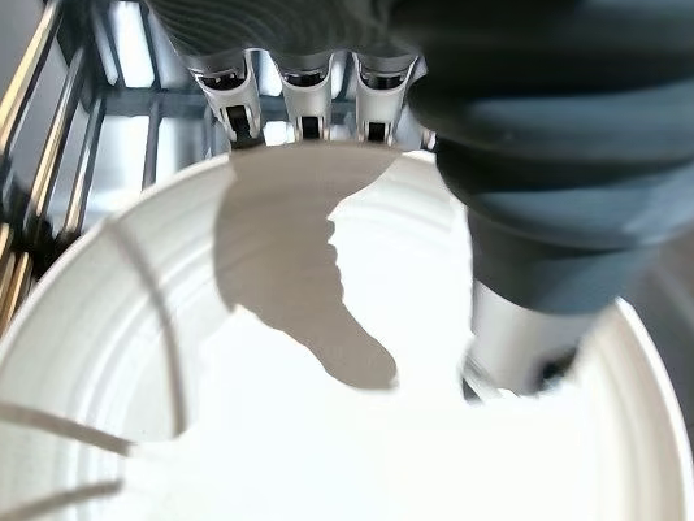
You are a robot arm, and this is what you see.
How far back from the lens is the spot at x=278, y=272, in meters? 0.176m.
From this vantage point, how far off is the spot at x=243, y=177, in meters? 0.165m.
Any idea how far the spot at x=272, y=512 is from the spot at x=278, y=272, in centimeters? 9.0cm.
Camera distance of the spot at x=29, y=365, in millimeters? 122mm.
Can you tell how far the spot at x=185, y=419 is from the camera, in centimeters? 14.7cm.
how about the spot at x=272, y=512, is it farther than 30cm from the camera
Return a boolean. False
